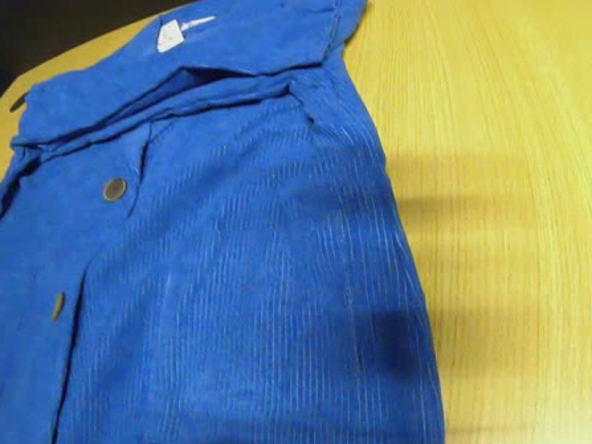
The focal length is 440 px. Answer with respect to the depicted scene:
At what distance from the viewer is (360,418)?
0.545ft

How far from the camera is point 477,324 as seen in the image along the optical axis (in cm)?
18.1

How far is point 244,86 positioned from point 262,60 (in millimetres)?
34

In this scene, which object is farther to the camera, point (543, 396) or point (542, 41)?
point (542, 41)

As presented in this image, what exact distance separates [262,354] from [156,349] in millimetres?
66

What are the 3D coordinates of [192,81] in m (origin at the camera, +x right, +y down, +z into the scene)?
(-0.086, -0.140, 0.340)

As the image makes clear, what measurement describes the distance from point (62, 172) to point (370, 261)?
0.315m

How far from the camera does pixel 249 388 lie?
19.1cm

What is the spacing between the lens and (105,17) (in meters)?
0.587

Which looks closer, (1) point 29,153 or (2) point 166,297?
(2) point 166,297

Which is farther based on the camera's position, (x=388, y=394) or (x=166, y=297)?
(x=166, y=297)

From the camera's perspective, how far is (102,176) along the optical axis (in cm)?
33.6

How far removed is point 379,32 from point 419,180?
0.209 meters

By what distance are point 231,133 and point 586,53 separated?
30.9 cm

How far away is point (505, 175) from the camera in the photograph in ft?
0.738

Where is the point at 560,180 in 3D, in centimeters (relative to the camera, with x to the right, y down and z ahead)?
(15.1, -3.6, 21.2)

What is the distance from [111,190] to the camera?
0.319 metres

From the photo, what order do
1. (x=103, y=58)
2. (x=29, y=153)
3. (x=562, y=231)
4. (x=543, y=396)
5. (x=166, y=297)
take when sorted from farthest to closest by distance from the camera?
(x=103, y=58) → (x=29, y=153) → (x=166, y=297) → (x=562, y=231) → (x=543, y=396)

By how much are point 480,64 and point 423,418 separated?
0.290 metres

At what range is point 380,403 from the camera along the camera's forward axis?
168 millimetres

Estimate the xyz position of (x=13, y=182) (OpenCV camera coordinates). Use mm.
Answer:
(-293, -66, 377)

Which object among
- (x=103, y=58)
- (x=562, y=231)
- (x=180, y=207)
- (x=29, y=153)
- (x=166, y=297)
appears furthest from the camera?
(x=103, y=58)

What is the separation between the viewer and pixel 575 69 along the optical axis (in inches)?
10.51
